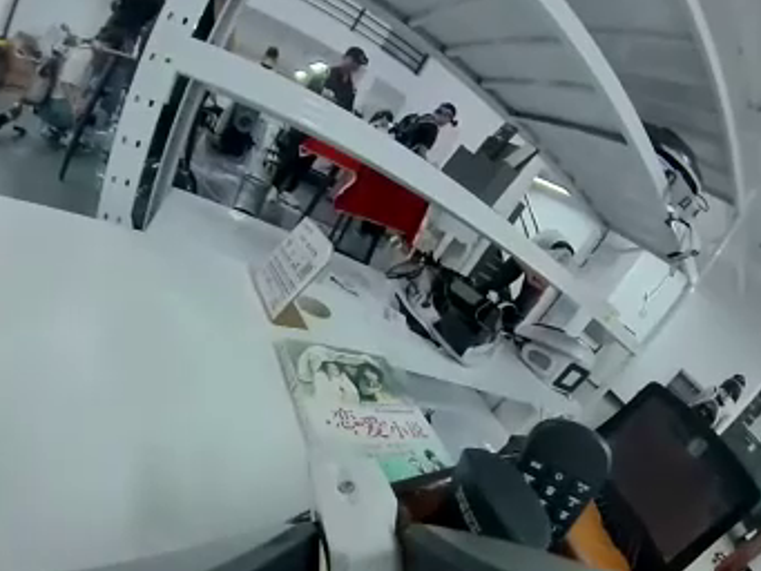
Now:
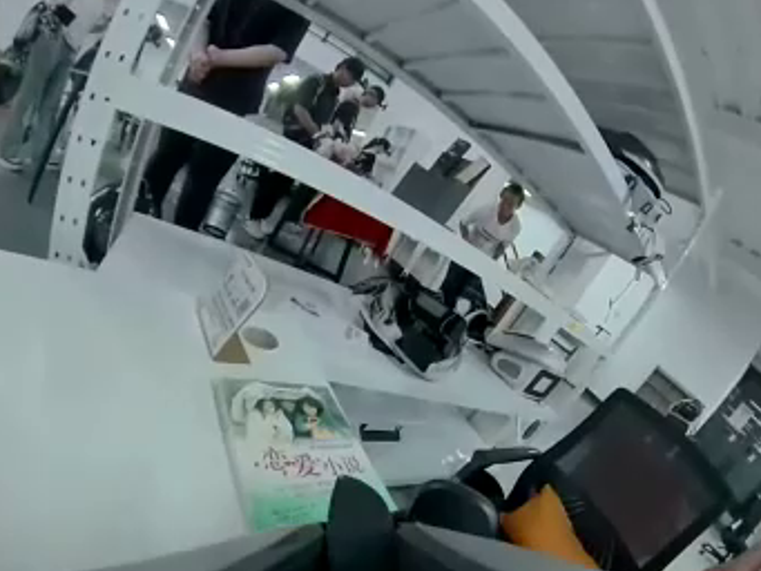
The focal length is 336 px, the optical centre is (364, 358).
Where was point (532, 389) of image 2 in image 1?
[560, 382]
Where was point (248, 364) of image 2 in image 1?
[307, 329]
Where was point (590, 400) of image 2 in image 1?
[613, 401]
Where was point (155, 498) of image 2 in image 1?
[226, 451]
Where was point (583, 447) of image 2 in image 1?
[614, 439]
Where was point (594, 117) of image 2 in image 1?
[637, 109]
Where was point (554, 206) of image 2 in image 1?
[589, 199]
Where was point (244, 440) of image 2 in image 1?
[313, 398]
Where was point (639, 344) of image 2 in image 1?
[665, 346]
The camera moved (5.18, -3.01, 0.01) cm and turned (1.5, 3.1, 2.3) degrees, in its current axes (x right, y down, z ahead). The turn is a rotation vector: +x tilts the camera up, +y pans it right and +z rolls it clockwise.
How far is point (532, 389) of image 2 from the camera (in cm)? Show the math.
In image 1: (560, 382)
Lens distortion: too large to triangulate
Estimated depth ≈ 151.5 cm
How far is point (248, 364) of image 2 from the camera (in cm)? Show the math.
In image 1: (307, 329)
Lens distortion: small
Without the rotation = (307, 329) rotated by (-1.5, -3.1, -2.3) degrees = (287, 340)
Shift in x = 287 - 248 = 39 px
Pixels from centre = 287 - 364 = -77 px
Depth = (focal length × move right - pixels from centre × move ahead) / shift = (336 × 5.18 - (-77) × 0.01) / 39 = (1740.48 - (-0.77)) / 39 = 1741.25 / 39 = 44.6 cm
